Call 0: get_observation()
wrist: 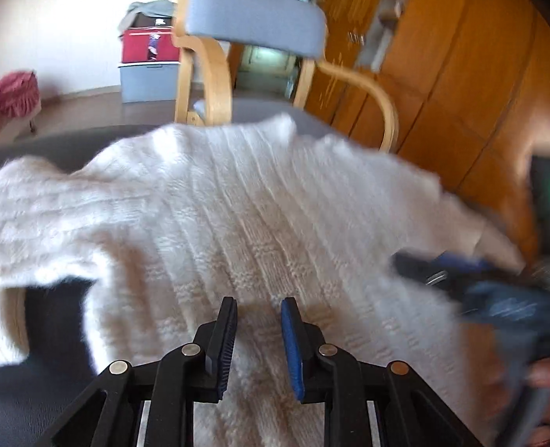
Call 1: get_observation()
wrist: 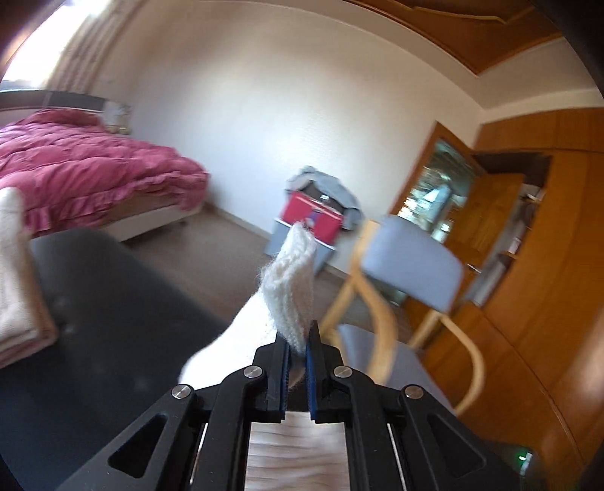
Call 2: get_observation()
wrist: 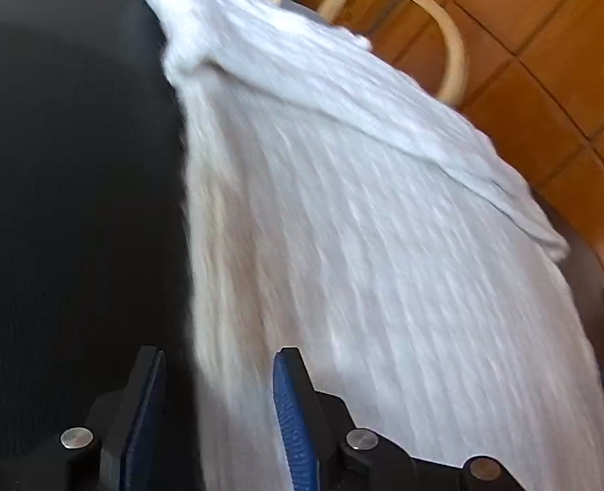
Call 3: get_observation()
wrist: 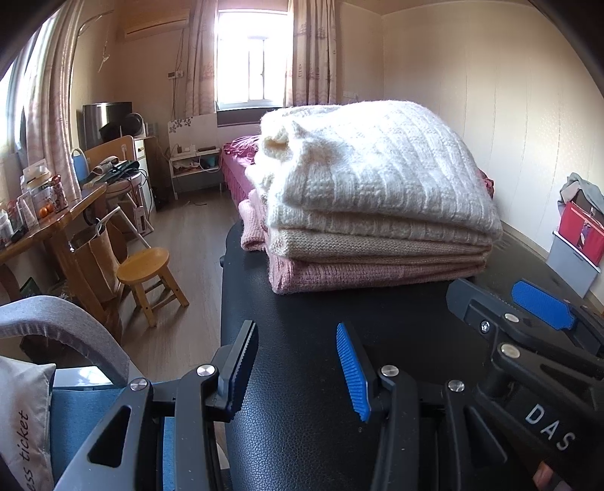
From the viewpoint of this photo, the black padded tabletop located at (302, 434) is 11 centimeters away.
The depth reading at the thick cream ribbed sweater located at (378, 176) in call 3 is 13 centimeters.
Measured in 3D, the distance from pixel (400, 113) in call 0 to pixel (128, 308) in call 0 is 130 centimeters.
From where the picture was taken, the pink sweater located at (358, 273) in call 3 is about 17 centimeters away.
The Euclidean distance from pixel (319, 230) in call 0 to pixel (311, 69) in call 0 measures 74 centimeters.
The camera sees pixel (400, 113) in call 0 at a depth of 100 centimeters.
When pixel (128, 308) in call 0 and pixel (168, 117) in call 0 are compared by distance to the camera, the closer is pixel (128, 308) in call 0.
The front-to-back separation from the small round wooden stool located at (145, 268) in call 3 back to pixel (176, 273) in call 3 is 33 centimeters.
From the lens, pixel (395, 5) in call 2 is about 162 centimeters away.
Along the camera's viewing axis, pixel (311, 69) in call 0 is 69 centimeters out.
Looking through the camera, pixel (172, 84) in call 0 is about 147 centimeters away.
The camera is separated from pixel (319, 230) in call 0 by 19 centimeters.
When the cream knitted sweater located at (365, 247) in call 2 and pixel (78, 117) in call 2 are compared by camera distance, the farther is the cream knitted sweater located at (365, 247) in call 2.
